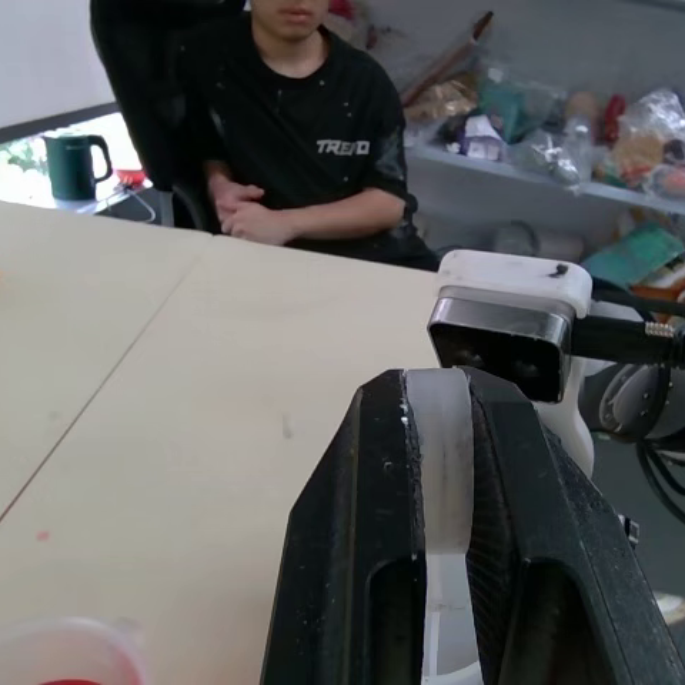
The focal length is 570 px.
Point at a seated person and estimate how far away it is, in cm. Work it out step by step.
Pixel: (296, 136)
Edge pixels: (194, 171), (405, 120)
Span in the image = √((405 − 194)² + (171 − 120)²) = 217 px
Actual span ≈ 40.6 cm
Depth = focal length × actual span ÷ span in the image = 570 × 40.6 ÷ 217 = 106.6 cm
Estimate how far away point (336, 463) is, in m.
0.07
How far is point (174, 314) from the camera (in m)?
0.53
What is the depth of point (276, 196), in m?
1.03
